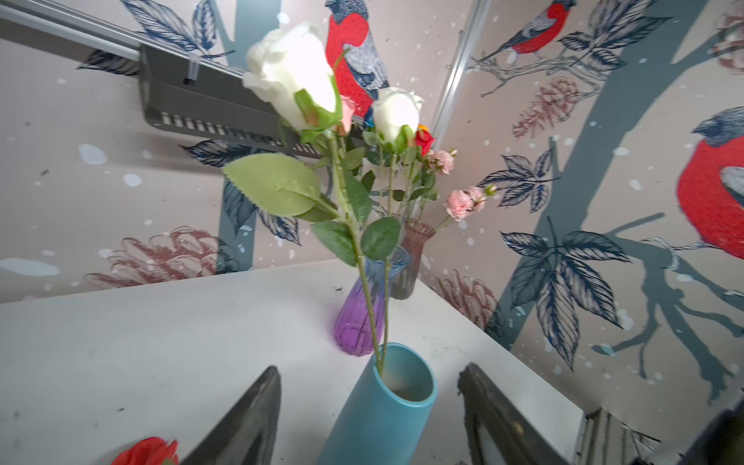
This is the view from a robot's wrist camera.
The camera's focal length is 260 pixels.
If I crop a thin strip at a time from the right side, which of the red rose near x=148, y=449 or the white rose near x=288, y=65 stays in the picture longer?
the red rose
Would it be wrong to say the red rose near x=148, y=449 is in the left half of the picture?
no
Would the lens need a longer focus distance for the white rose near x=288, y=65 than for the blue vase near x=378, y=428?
no
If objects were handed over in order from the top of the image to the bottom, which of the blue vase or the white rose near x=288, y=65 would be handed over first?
the white rose
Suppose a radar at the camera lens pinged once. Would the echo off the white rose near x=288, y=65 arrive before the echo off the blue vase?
yes
